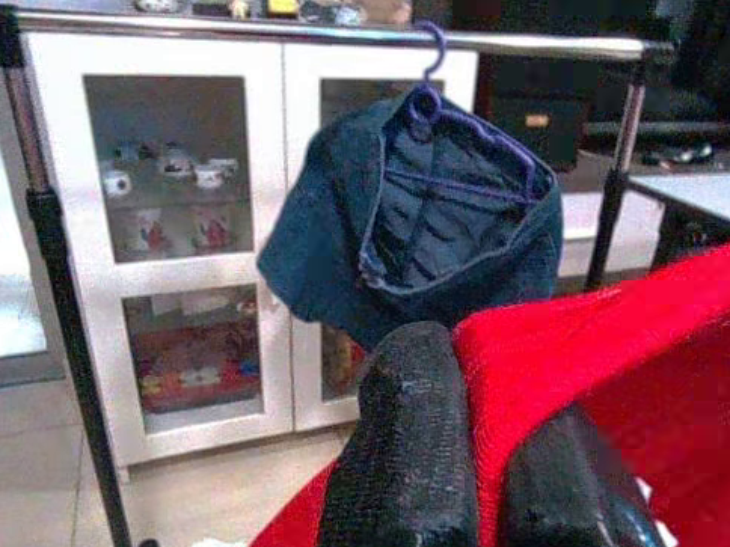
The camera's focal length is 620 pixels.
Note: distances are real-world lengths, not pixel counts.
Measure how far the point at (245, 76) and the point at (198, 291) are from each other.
Approximately 40.3 cm.
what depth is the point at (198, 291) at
Approximately 115.0 cm.
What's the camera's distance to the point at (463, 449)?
Approximately 6.1 cm.
